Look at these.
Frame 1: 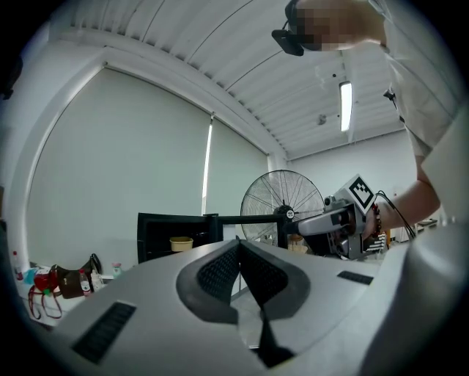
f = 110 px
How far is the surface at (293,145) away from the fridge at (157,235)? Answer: 3.60 meters
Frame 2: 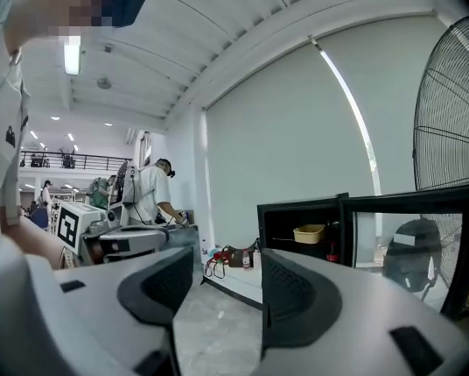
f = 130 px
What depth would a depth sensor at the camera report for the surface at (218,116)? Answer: 1.74 meters
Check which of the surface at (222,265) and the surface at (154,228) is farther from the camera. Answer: the surface at (222,265)
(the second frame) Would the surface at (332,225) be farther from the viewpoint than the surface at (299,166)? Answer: no
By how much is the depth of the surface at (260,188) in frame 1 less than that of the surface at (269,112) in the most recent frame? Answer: 0.22 meters
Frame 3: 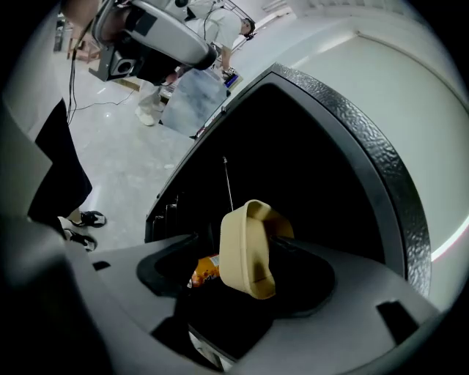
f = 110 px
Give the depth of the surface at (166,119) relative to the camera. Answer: 1.12 meters
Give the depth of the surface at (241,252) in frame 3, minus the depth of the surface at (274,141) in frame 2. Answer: -1.13 meters
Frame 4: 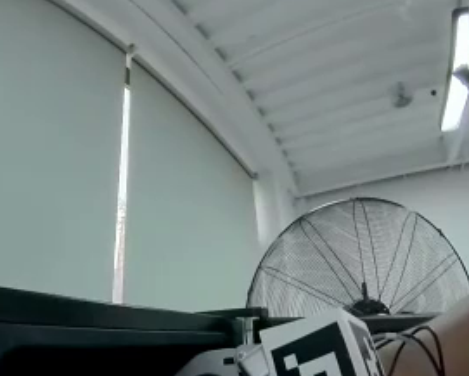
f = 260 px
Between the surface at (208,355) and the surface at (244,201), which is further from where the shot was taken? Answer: the surface at (244,201)
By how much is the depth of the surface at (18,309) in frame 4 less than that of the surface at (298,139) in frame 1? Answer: 2.60 meters
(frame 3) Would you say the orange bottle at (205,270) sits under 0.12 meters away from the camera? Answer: no
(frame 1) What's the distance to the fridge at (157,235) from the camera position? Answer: 0.48 meters
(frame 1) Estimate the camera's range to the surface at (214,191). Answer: 1.42 meters
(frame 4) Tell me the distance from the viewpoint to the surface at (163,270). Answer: 1.17 meters
